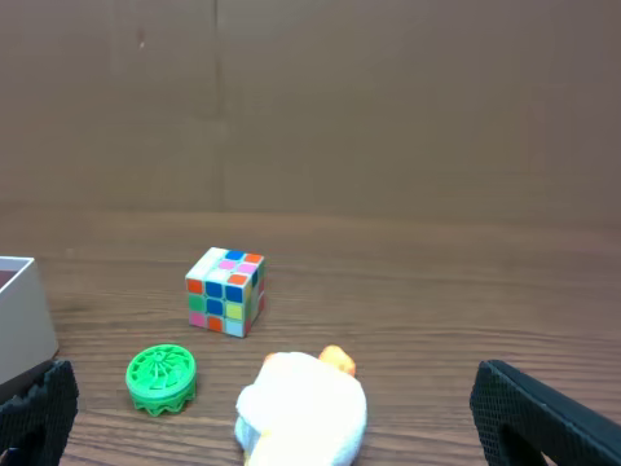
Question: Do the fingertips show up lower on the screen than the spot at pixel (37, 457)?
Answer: no

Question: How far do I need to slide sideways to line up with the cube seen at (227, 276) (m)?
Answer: left by 0.038

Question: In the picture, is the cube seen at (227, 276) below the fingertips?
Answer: no

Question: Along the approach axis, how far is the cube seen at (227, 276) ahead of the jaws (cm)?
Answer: 25.1

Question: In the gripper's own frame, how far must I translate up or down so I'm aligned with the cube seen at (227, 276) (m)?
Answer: down by 0.120

